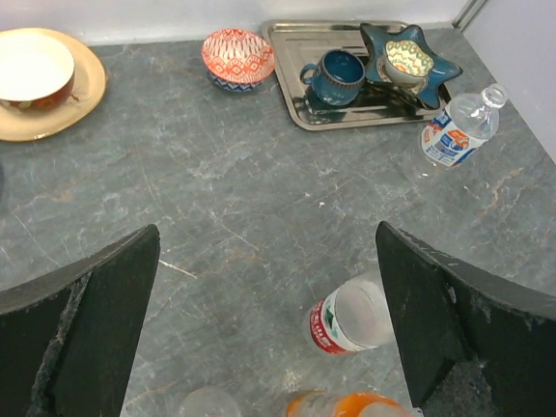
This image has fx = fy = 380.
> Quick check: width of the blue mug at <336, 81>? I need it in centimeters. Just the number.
9.4
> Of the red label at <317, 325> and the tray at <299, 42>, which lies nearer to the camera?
red label
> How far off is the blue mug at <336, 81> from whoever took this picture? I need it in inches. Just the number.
23.6
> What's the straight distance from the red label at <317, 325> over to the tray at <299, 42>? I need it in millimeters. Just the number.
525
